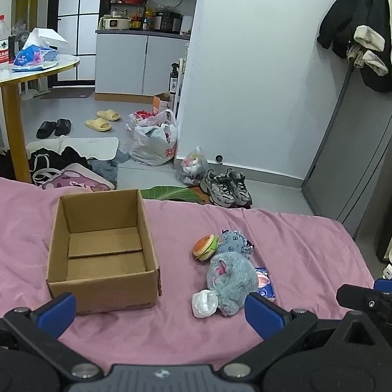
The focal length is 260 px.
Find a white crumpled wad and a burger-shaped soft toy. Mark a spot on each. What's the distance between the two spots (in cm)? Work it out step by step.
White crumpled wad: pixel (204, 303), depth ≈ 38.8 cm
Burger-shaped soft toy: pixel (205, 247), depth ≈ 48.0 cm
Gap in the image plane ≈ 8.5 cm
Depth gap = 48.0 - 38.8 = 9.2 cm
Total distance = √(gap in the image plane² + depth gap²) = √(8.5² + 9.2²) = 12.5 cm
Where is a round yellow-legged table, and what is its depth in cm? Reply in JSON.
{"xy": [13, 115], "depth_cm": 84.4}
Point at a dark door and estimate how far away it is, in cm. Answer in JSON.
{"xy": [373, 139], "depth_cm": 91.1}
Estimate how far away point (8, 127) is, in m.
0.865
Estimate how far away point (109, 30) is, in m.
1.821
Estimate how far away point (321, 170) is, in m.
1.398
